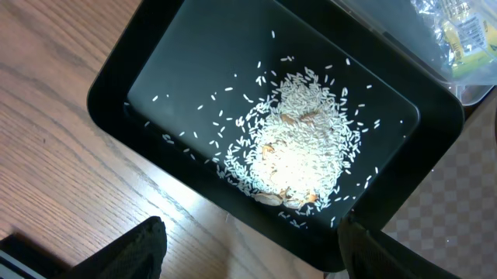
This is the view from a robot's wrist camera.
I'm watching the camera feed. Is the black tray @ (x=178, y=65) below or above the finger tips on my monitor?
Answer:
above
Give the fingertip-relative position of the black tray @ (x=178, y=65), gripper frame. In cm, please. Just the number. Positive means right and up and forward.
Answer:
[-7, 3, 17]
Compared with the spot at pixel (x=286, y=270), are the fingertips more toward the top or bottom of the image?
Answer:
top
